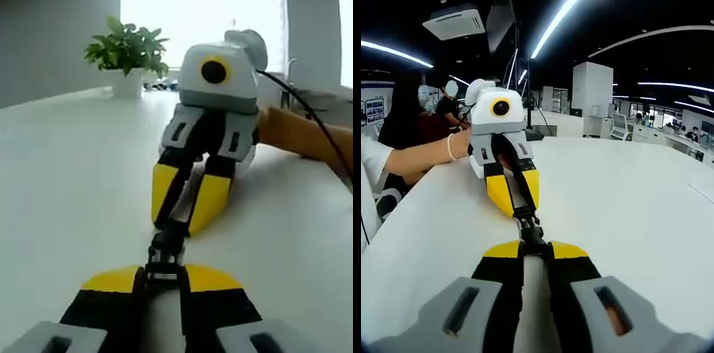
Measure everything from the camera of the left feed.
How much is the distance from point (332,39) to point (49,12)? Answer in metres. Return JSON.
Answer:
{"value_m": 3.15}
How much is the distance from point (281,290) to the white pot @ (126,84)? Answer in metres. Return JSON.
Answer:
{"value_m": 0.91}
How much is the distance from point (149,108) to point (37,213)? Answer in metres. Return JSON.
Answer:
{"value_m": 0.53}
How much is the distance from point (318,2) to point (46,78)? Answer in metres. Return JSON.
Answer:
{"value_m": 3.17}
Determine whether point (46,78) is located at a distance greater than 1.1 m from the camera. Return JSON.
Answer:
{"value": true}
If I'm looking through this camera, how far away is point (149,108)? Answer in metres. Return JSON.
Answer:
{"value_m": 0.65}
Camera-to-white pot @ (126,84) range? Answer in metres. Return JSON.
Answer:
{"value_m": 0.88}
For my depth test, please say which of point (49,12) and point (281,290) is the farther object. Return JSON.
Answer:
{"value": "point (49,12)"}
